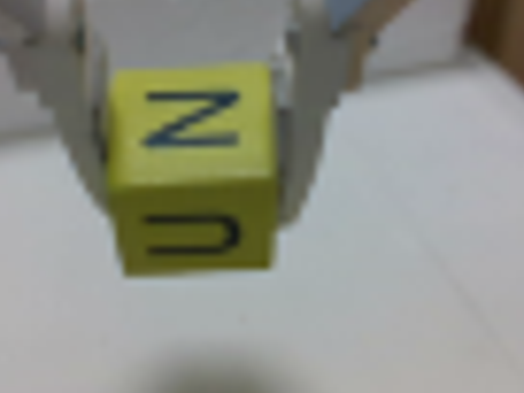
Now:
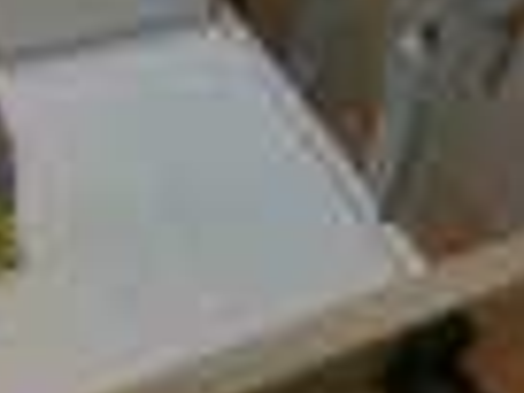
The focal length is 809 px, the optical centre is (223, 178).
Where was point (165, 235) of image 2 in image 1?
[423, 304]
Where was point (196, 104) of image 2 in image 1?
[450, 154]
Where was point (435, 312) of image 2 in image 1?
out of view
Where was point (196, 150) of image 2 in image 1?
[455, 206]
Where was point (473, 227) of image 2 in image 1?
out of view
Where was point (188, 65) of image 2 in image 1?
[437, 112]
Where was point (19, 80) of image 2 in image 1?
hidden
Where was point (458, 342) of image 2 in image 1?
out of view
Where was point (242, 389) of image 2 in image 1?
out of view
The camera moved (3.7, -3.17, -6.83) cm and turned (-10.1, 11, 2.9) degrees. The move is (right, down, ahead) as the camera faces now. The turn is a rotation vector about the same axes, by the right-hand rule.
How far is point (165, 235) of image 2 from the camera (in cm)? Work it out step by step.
Match in image 1: (423, 304)
Lens distortion: small
Corrected for the turn = (423, 304) rotated by (10.1, -11, -2.9) degrees = (265, 153)
Shift in x = 265 − 165 = 100 px
Pixels from centre = 265 − 223 = 42 px
Depth = (focal length × move right − pixels from centre × move ahead) / shift = (809 × 3.7 − 42 × (-6.83)) / 100 = (2993.3 − (-286.86)) / 100 = 3280.16 / 100 = 32.8 cm
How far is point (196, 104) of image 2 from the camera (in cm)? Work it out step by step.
Match in image 1: (450, 154)
Lens distortion: small
Corrected for the turn = (450, 154) rotated by (10.1, -11, -2.9) degrees = (287, 4)
Shift in y = 4 − 104 = -100 px
Pixels from centre = 4 − 178 = -174 px
Depth = (focal length × move down − pixels from centre × move ahead) / shift = (809 × (-3.17) − (-174) × (-6.83)) / (-100) = (-2564.53 − 1188.42) / (-100) = -3752.95 / (-100) = 37.5 cm
